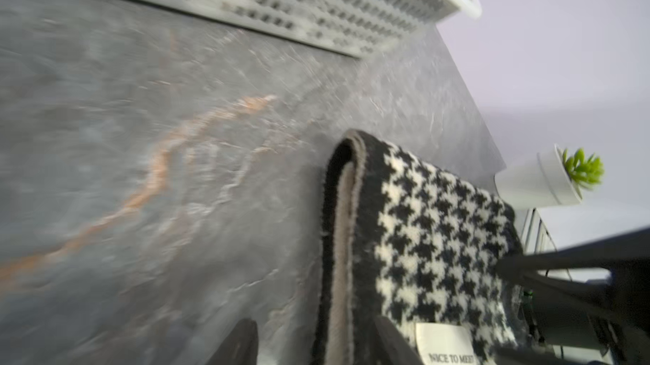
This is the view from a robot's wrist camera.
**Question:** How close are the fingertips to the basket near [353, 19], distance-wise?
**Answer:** about 21.0 centimetres

